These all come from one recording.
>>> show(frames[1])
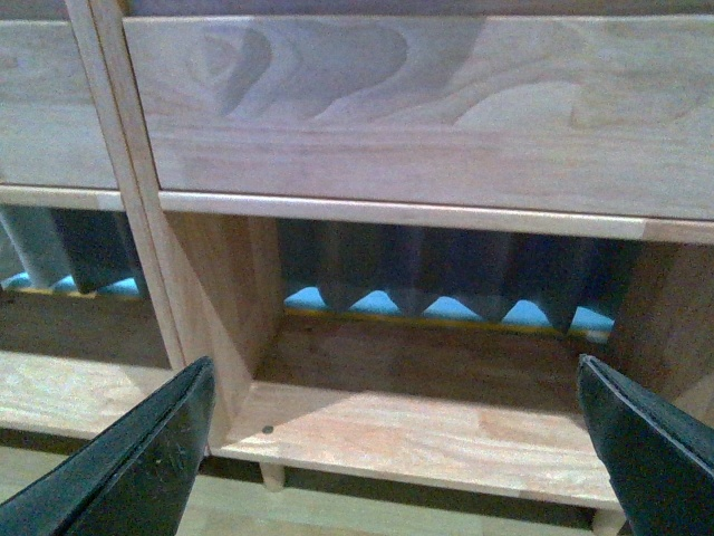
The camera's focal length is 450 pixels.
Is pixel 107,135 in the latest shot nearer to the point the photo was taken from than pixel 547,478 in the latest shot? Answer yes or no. Yes
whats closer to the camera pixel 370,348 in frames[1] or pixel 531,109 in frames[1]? pixel 531,109 in frames[1]
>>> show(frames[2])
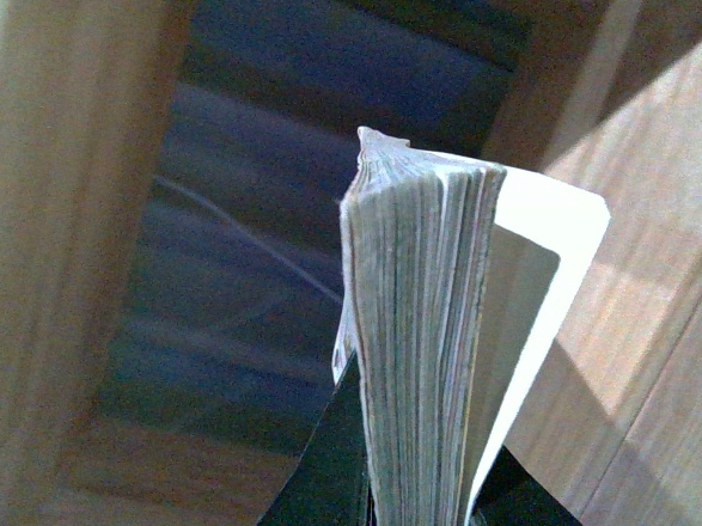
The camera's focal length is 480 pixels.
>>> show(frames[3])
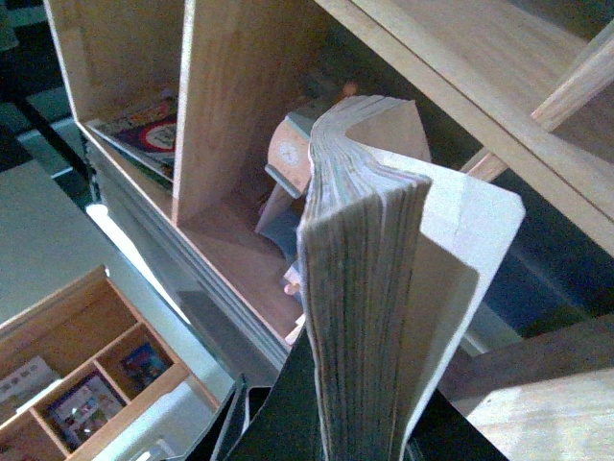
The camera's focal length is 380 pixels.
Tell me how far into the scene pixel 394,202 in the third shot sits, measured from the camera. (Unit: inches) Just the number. 2.4
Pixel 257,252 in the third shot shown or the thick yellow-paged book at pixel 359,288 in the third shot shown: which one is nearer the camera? thick yellow-paged book at pixel 359,288 in the third shot shown
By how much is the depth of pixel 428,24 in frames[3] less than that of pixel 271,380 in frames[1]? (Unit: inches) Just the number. 15.7
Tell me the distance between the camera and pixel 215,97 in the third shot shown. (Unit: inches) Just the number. 22.0
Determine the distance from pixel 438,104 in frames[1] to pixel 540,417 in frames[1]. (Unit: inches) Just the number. 19.5
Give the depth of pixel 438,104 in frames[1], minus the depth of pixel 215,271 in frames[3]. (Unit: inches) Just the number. -20.4
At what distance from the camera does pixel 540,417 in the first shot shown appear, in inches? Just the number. 24.8
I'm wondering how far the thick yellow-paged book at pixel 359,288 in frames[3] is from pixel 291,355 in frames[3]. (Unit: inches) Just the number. 1.0
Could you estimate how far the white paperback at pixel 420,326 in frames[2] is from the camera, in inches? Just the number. 2.5
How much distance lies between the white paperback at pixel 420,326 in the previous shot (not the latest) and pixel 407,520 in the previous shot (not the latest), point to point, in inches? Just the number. 1.1
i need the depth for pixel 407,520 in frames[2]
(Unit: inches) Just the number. 2.6
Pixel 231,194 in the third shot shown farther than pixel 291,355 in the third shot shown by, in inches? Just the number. 32.5
